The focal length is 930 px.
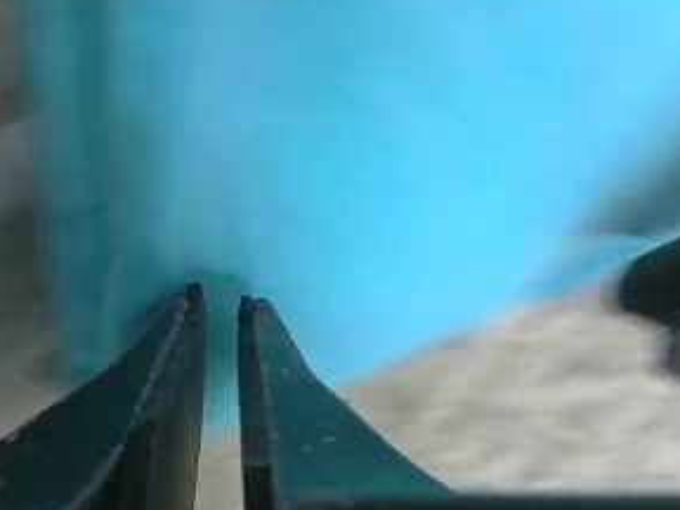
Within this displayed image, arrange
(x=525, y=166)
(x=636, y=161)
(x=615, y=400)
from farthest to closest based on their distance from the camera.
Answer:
(x=615, y=400) > (x=636, y=161) > (x=525, y=166)

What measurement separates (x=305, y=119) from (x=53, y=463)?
108 mm

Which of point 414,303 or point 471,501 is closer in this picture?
point 471,501

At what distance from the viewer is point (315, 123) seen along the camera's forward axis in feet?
0.588

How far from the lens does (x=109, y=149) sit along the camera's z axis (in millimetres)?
161

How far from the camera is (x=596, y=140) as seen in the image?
0.240 meters

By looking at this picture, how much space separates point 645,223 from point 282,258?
0.440 ft

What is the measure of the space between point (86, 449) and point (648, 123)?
203 mm

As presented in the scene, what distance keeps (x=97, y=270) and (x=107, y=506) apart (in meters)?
0.094

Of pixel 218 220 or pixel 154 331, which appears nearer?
pixel 154 331

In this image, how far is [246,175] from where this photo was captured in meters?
0.178

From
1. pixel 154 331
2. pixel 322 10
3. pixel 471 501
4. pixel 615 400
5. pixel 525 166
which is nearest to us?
pixel 471 501

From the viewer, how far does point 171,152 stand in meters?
0.167

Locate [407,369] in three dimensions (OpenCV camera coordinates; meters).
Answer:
(0.017, 0.030, 0.248)

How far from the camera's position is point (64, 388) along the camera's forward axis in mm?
181

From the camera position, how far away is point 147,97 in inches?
6.30

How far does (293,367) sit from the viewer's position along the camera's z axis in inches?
4.48

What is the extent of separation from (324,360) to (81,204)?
0.257 feet

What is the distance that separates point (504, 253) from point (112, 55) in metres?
0.125

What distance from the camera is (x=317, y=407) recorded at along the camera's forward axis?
0.099m

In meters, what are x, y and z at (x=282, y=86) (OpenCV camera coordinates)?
(-0.011, -0.031, 0.171)

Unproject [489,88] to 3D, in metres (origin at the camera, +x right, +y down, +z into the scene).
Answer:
(0.033, -0.037, 0.207)
